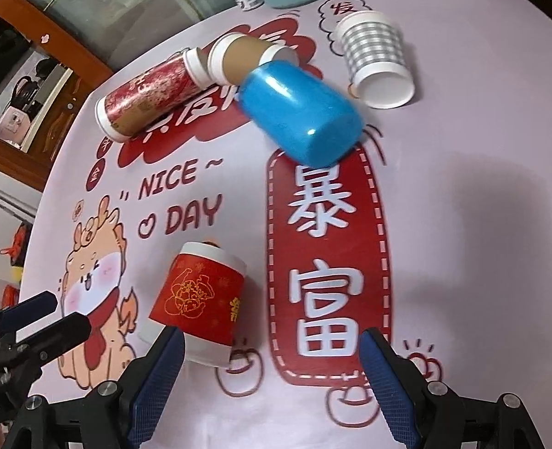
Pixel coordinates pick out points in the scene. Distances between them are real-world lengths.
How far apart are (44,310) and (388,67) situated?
0.346m

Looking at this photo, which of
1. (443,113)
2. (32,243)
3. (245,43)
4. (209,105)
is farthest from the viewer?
(32,243)

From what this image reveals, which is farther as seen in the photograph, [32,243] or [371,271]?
[32,243]

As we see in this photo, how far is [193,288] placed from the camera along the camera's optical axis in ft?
0.589

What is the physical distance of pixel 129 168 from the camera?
0.365 metres

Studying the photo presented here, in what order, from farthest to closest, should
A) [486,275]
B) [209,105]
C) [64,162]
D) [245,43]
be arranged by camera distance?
[64,162] → [209,105] → [245,43] → [486,275]

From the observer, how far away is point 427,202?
0.194 meters

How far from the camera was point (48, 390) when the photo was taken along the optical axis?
0.942ft

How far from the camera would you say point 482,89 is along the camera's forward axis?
0.685ft

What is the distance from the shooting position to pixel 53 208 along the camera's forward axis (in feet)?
1.518

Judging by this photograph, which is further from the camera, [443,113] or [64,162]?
[64,162]

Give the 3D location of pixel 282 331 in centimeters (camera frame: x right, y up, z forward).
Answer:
(0.5, -8.0, 19.9)

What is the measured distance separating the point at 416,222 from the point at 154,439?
1.016 ft

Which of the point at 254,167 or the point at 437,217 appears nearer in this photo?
the point at 437,217

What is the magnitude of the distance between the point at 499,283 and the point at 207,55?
40.4 cm

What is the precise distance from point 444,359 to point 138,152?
0.434m

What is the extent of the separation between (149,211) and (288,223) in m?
0.176

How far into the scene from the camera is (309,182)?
9.42 inches

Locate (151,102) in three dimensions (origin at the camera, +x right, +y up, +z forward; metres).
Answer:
(-0.166, 0.170, 0.330)

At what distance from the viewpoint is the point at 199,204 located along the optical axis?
27.9 centimetres

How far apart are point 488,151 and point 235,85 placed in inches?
10.99

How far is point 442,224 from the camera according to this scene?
184 mm

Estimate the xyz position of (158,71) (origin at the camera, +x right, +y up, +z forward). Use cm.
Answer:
(-15.3, 20.9, 31.4)
